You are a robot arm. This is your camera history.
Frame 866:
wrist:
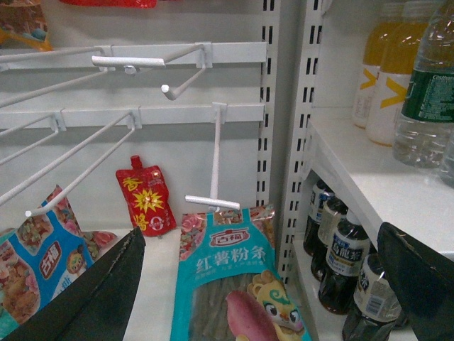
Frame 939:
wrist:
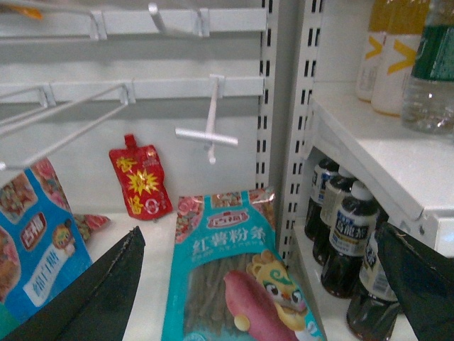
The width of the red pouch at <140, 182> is 8.8 centimeters.
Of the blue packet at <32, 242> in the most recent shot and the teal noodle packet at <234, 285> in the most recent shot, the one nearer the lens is the blue packet.
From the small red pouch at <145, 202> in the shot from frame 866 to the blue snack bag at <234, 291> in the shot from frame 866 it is 26.5 centimeters.
